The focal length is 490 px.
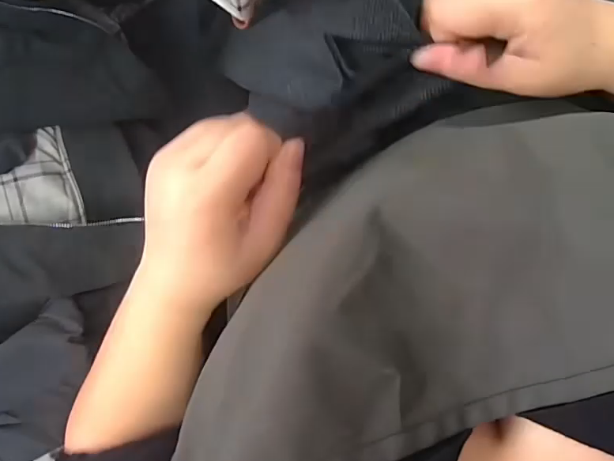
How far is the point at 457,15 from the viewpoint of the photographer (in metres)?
0.20

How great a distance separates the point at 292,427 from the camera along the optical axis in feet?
0.54

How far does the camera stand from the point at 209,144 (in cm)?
22.6

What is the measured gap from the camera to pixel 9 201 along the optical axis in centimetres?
34.1

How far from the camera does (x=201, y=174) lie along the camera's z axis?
0.22 m

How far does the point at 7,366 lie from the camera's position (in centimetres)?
32.8

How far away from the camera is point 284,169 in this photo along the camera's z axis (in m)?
0.24

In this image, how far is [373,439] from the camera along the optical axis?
166 mm

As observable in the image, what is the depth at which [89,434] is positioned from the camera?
0.953 feet
